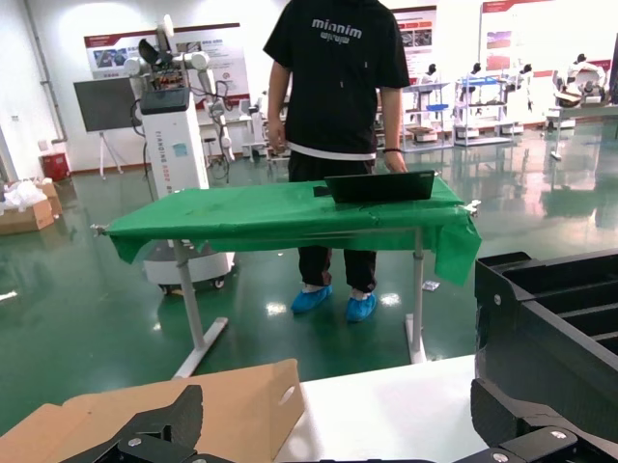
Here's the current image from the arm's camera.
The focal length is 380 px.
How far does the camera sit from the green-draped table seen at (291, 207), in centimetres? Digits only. 133.1
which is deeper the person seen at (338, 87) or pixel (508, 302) person seen at (338, 87)
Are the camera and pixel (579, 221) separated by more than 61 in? Yes
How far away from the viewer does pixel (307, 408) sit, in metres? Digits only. 0.453
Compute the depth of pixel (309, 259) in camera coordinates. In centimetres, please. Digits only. 196.4
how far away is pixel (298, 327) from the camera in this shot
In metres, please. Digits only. 1.977
